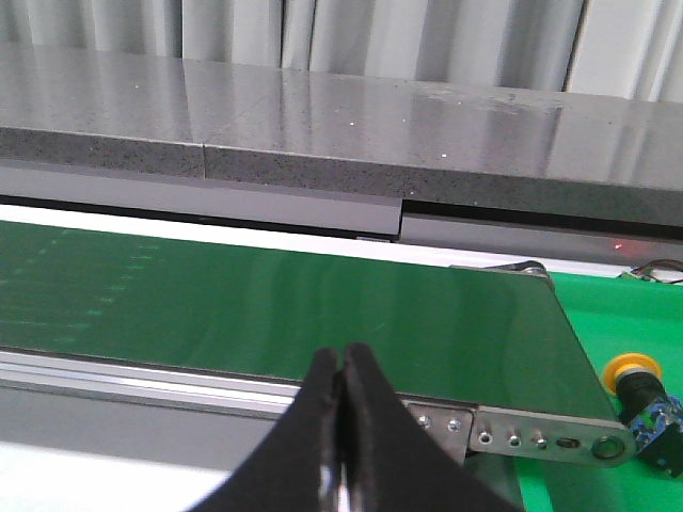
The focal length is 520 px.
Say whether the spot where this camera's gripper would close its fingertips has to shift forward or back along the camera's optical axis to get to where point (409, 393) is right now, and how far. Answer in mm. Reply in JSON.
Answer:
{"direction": "forward", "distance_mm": 160}

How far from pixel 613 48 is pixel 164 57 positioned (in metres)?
0.917

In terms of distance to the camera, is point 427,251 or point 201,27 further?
point 201,27

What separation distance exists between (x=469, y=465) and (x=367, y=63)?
3.180 ft

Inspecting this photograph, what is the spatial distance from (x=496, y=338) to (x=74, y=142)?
1.581 ft

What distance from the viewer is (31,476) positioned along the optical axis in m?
0.296

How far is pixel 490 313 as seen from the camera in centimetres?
35.3

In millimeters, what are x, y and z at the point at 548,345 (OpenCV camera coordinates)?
(129, 62, 325)

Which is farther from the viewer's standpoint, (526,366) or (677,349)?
(677,349)

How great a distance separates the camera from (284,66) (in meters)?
1.117

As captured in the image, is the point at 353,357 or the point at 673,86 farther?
the point at 673,86

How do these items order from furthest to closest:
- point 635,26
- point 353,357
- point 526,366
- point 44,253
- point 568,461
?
point 635,26 > point 44,253 > point 526,366 > point 568,461 > point 353,357

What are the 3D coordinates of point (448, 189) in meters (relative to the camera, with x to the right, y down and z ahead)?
(0.117, -0.058, 0.557)

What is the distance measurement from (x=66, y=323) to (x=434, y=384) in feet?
0.701

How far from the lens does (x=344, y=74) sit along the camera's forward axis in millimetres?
1114

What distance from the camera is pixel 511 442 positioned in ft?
0.888

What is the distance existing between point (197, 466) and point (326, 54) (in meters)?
0.957

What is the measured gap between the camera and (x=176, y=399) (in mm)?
289

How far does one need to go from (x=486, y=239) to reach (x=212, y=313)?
0.370 meters

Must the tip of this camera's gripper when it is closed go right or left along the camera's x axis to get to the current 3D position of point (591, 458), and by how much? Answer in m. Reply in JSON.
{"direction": "right", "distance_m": 0.127}

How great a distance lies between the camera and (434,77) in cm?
113.6

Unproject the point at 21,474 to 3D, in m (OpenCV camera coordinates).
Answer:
(-0.178, 0.129, 0.297)

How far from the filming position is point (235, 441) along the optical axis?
33.1 cm

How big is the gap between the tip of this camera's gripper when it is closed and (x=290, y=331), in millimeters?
206

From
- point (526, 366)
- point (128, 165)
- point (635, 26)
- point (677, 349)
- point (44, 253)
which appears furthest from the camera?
point (635, 26)

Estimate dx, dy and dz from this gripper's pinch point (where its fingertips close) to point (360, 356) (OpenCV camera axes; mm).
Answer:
(1, -9, -10)

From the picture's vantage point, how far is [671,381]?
0.413 meters
